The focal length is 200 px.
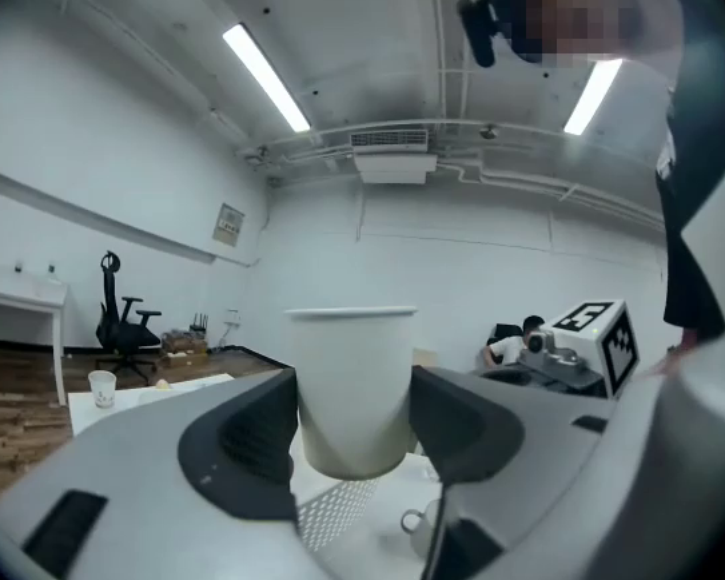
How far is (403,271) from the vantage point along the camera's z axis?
2.479 m

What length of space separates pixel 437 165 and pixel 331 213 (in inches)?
62.57

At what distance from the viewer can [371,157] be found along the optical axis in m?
2.040

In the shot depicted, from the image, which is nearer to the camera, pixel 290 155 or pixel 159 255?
pixel 159 255

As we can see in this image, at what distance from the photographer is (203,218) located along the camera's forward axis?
2118 millimetres

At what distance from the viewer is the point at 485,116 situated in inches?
68.08

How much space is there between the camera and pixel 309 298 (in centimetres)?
276.9

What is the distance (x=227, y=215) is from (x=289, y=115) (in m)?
1.737

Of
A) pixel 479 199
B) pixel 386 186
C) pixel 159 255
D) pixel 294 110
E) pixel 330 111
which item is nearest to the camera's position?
pixel 294 110

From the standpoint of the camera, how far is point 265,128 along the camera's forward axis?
2.111 metres

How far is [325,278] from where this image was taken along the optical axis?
8.972ft

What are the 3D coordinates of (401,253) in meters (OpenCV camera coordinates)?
(0.495, -0.462, 2.512)

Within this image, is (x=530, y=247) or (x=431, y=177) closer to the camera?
(x=530, y=247)

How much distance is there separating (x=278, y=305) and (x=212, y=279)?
1043 mm

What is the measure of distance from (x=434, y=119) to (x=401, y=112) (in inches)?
24.27

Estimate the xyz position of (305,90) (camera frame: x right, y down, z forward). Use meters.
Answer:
(-0.593, -2.164, 1.536)

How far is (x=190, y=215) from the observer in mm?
1929
